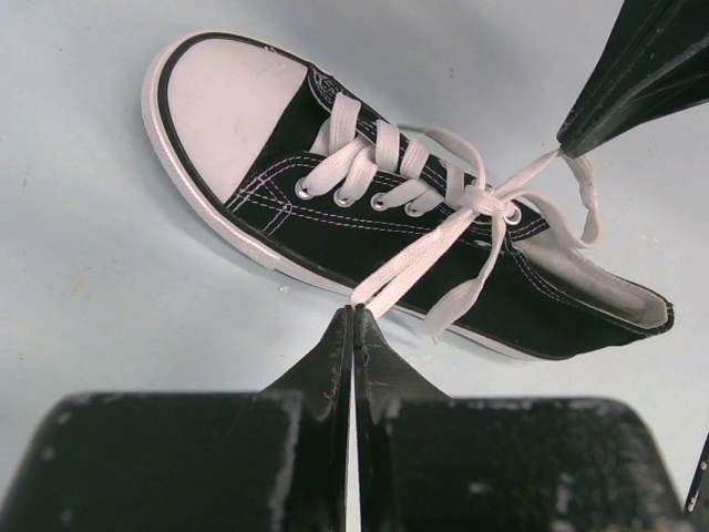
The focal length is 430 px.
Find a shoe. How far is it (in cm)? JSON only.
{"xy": [316, 187], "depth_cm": 17.9}
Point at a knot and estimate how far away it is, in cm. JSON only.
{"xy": [483, 202], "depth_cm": 15.8}
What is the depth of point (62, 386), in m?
0.19
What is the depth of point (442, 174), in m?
0.18
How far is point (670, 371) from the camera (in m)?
0.29
